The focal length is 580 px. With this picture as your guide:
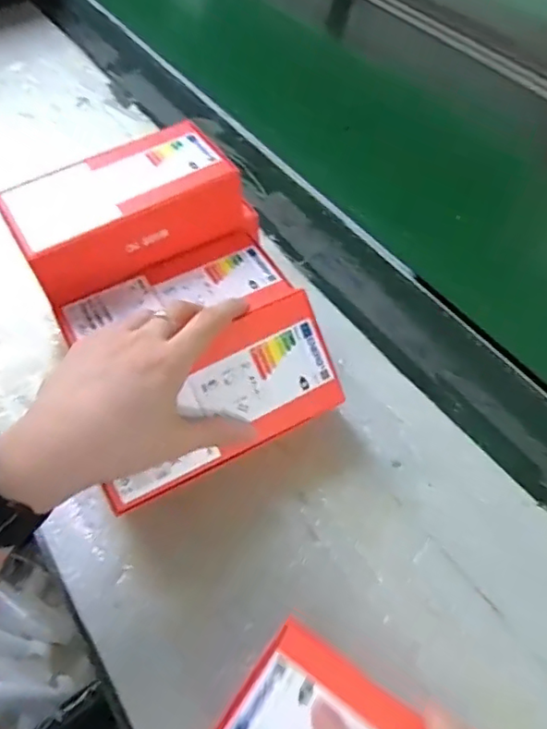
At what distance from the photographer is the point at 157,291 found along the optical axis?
47.8 cm

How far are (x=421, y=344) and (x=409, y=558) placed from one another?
0.629 ft

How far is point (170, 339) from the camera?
1.200ft

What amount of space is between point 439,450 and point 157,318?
238 millimetres

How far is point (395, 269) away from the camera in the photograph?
57.1cm

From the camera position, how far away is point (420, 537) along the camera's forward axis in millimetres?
411

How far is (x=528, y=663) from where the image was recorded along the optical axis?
14.26 inches

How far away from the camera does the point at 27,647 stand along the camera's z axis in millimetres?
648

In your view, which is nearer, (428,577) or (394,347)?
(428,577)

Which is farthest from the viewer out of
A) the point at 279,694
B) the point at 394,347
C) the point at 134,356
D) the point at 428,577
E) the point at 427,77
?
the point at 427,77

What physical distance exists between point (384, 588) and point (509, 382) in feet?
0.670

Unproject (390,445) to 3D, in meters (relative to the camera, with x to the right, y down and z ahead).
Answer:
(0.092, 0.063, 0.455)

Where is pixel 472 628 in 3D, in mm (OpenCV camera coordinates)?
(129, 171, 377)

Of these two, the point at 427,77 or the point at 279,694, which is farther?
the point at 427,77

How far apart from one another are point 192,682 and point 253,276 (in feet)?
0.974

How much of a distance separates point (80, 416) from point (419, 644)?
0.836 ft

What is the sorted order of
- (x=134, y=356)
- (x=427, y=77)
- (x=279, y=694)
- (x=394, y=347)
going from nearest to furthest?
(x=279, y=694)
(x=134, y=356)
(x=394, y=347)
(x=427, y=77)

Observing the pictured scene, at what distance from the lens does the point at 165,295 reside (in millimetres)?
474

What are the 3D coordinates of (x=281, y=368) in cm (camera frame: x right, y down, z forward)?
(0.6, 0.2, 41.0)

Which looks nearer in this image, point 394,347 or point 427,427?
point 427,427

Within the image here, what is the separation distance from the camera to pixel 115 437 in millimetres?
337

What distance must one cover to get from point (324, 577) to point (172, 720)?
0.406 feet

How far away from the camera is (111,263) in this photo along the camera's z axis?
1.520 feet
